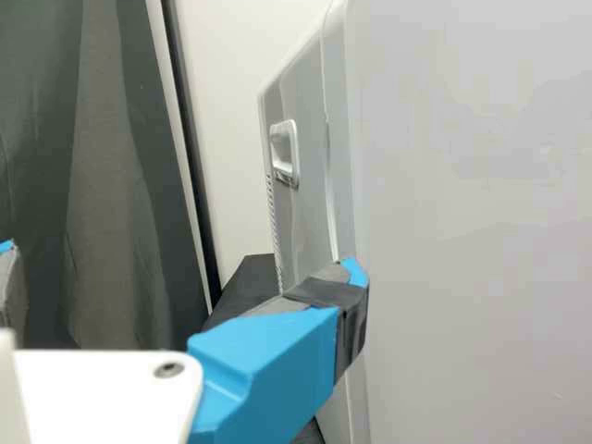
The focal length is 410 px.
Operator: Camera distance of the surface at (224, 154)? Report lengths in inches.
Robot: Its depth is about 31.5 in.
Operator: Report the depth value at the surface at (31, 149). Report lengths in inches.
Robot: About 28.6 in from the camera.
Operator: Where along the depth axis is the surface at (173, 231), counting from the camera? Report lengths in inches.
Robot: The depth is 29.5 in.
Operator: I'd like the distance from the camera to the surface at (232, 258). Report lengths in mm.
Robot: Its depth is about 839 mm.
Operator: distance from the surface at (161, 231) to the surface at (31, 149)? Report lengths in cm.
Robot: The distance is about 25.8 cm.
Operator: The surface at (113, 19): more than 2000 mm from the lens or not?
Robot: No.
